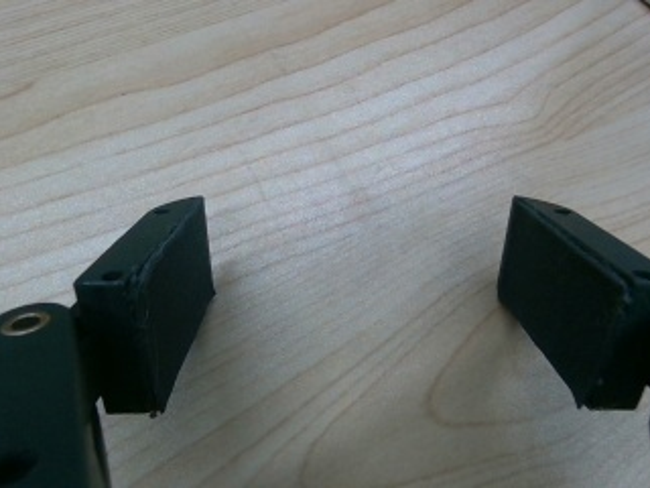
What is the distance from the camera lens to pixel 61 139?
0.434ft

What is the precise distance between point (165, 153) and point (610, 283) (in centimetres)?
11.5

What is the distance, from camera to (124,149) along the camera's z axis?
0.131 meters

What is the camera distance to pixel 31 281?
115mm

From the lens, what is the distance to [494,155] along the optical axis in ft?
0.421

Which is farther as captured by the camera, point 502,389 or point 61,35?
point 61,35

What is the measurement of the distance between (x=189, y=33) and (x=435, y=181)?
9.8cm

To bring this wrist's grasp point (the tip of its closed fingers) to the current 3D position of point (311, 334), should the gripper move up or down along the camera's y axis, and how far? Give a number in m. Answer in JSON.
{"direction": "down", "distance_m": 0.027}

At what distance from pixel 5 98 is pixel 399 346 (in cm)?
14.1

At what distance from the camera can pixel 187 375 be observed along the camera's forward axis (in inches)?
4.13

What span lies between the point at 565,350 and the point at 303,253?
65 millimetres

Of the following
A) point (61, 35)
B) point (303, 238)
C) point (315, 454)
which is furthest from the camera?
point (61, 35)

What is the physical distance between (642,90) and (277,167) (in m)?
0.118

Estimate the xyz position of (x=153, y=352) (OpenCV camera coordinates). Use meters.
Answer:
(-0.029, 0.019, 0.076)

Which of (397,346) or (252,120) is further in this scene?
(252,120)

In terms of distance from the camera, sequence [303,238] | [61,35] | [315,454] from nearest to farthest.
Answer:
[315,454]
[303,238]
[61,35]

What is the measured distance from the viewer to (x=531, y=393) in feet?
0.337

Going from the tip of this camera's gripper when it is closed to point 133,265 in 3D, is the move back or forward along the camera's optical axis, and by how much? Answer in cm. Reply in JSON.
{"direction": "back", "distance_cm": 3.3}

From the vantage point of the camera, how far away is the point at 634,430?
0.323 feet

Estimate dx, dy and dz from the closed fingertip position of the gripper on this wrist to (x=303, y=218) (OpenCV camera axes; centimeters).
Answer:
(-1.2, -0.2, 1.3)

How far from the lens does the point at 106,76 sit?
0.142m

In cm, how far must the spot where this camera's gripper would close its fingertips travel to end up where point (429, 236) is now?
2.5

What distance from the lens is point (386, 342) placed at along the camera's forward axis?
108 millimetres

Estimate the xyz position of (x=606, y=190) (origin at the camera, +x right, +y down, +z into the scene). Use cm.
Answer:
(7.9, -1.5, 12.2)

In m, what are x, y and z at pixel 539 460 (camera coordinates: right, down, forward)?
(0.048, 0.048, 0.097)
